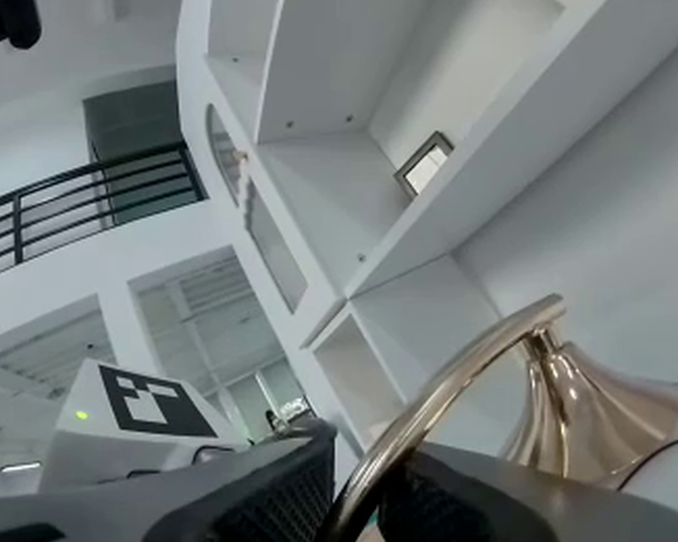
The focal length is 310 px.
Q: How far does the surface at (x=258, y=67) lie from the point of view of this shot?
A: 63.8 cm
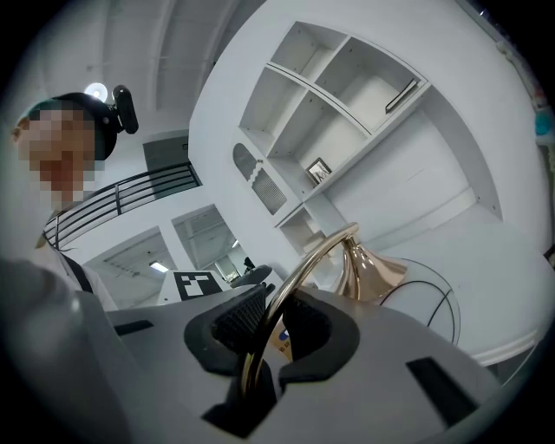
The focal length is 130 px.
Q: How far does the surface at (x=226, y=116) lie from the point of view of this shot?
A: 113.8 cm
